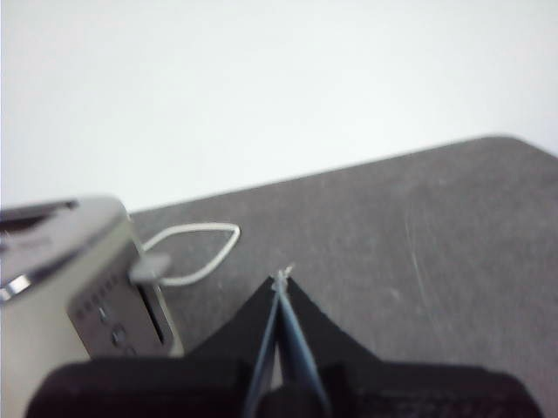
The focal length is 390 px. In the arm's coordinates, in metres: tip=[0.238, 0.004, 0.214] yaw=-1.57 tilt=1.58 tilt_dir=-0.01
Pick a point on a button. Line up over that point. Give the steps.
Button: at (119, 334)
Going straight down, the gripper lands: below the picture
Gap right in the picture ≈ -0.143 m
Gap up in the picture ≈ 0.124 m
Picture right, in the arm's axes = (cos(yaw), sin(yaw)) = (cos(-1.57), sin(-1.57)) = (0.001, -1.000)
Picture up, in the arm's axes = (-sin(yaw), cos(yaw)) = (1.000, 0.001)
Move = gap right · picture right + gap up · picture up = -0.143 · (0.001, -1.000) + 0.124 · (1.000, 0.001) = (0.124, 0.143) m
New position = tip + move = (0.238, 0.004) + (0.124, 0.143) = (0.362, 0.147) m
Length of the move = √(0.124² + 0.143²) = 0.189 m
Lined up before the move (within 0.02 m)? 0.189 ≥ 0.02, so no
